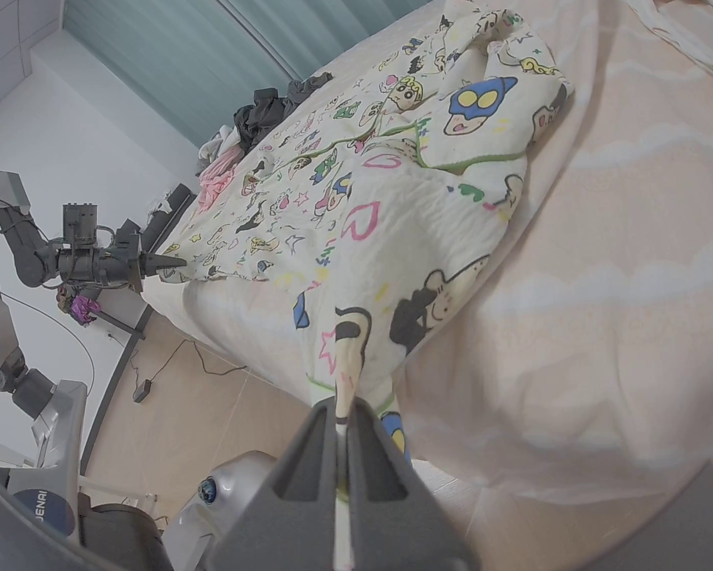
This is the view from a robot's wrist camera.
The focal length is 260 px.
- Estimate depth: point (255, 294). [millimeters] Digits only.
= 246
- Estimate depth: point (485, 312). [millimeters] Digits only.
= 108
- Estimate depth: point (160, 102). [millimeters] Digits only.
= 1827
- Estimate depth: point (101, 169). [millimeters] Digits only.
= 1698
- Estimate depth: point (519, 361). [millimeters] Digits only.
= 96
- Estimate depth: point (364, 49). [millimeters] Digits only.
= 761
